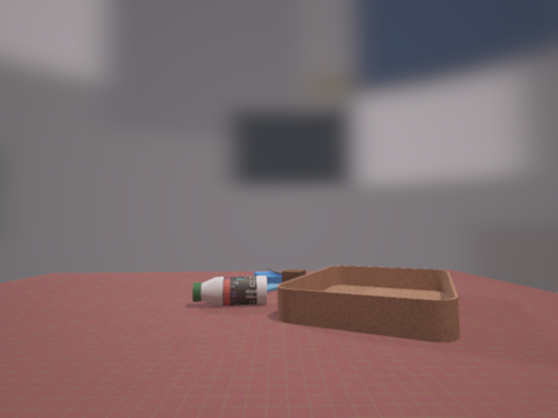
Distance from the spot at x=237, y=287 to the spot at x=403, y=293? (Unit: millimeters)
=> 297
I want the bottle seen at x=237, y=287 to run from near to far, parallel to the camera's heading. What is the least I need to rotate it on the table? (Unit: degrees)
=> 84
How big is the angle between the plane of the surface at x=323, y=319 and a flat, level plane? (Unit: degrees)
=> 90
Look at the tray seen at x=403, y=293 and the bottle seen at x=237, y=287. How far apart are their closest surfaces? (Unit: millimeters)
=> 39
